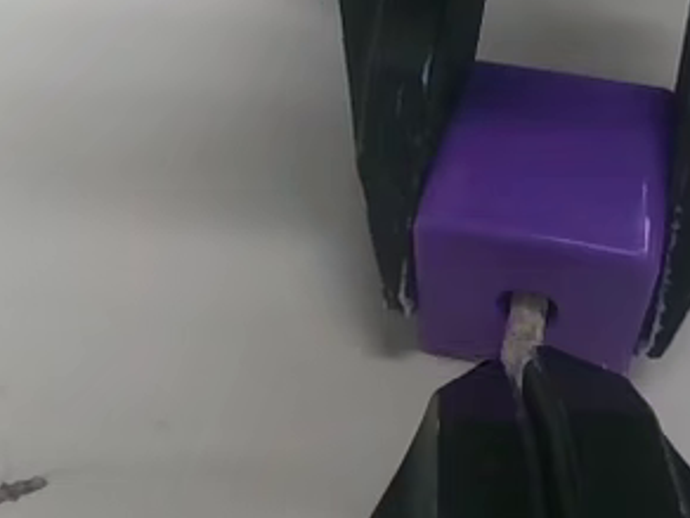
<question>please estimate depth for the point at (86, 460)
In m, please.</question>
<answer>Depth: 0.121 meters.</answer>
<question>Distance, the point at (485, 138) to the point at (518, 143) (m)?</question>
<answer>0.004 meters or so.</answer>
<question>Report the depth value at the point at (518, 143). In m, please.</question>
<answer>Its depth is about 0.112 meters.</answer>
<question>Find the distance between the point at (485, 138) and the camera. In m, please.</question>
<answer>Around 0.113 meters.</answer>
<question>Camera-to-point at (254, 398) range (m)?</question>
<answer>About 0.126 meters.</answer>
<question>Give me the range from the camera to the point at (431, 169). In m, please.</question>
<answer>0.111 meters, roughly.</answer>
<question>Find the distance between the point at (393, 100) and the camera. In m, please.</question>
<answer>About 0.109 meters from the camera.</answer>
